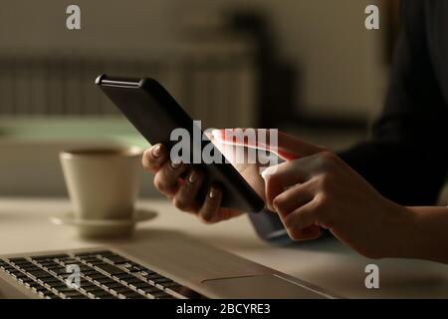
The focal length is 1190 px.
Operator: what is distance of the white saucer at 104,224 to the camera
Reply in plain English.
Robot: From the lens, the white saucer at 104,224 is about 1.38 m away.
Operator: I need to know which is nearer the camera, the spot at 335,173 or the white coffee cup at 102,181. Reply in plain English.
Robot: Between the spot at 335,173 and the white coffee cup at 102,181, the one closer to the camera is the spot at 335,173.
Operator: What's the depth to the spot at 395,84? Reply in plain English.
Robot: The spot at 395,84 is at a depth of 1.73 m.
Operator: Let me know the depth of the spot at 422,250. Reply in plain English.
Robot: The spot at 422,250 is at a depth of 1.23 m.
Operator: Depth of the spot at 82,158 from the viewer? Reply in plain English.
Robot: The estimated depth of the spot at 82,158 from the camera is 1.40 m.
